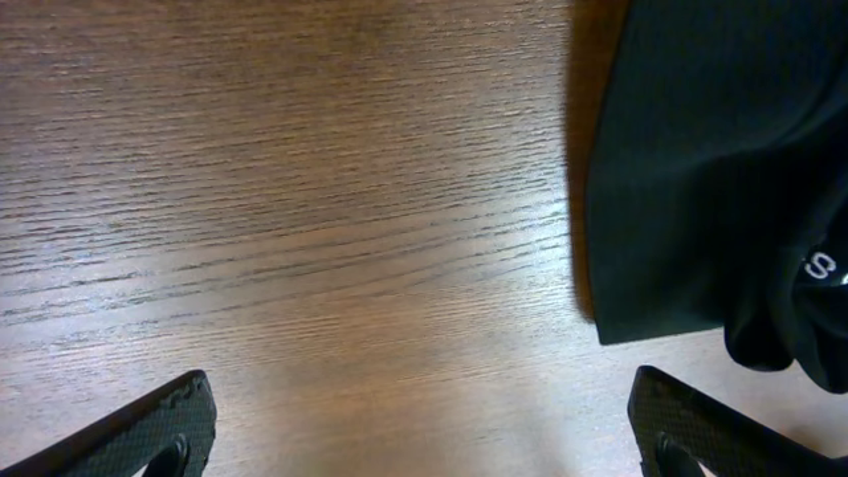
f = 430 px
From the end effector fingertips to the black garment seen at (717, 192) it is 130 millimeters.
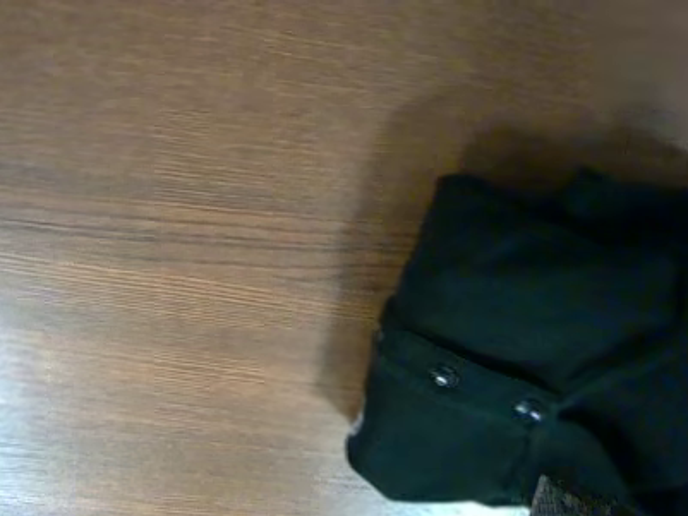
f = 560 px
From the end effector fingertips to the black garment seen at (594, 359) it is 209 millimeters.
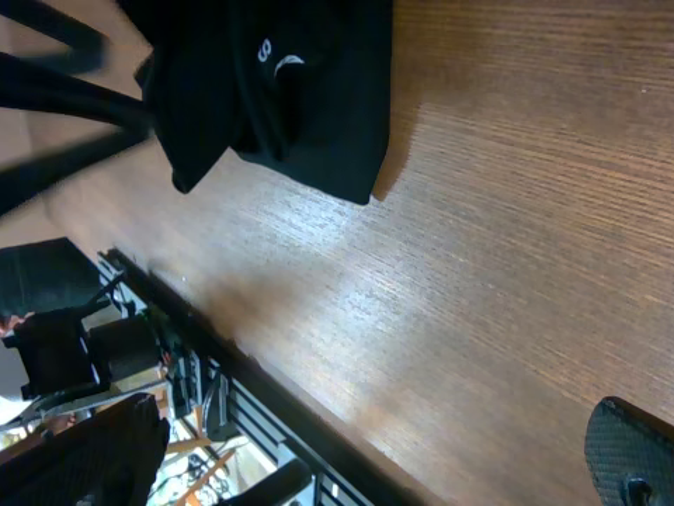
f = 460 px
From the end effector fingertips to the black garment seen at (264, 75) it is 193 millimeters.
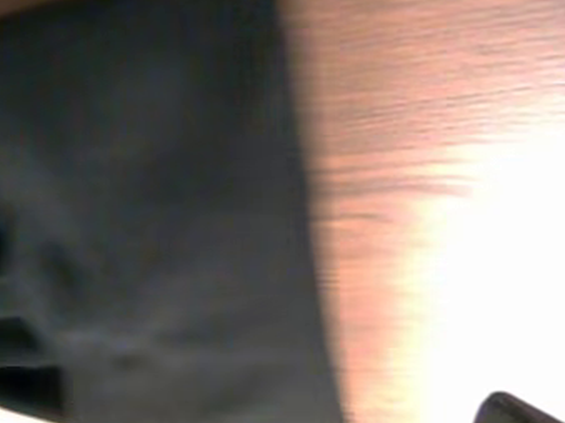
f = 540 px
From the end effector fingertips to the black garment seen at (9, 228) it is 150 millimeters.
